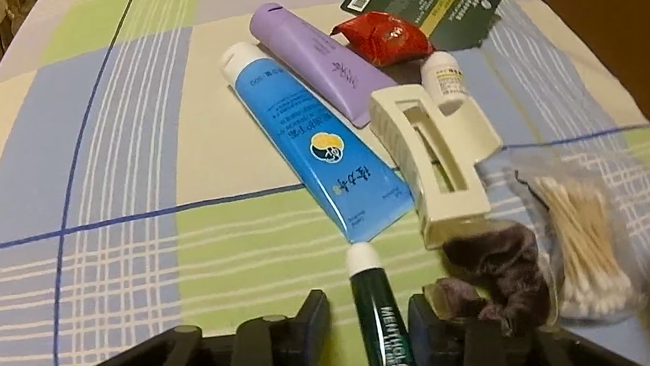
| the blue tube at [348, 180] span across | 3.6 centimetres |
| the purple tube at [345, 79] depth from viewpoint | 23.7 centimetres |
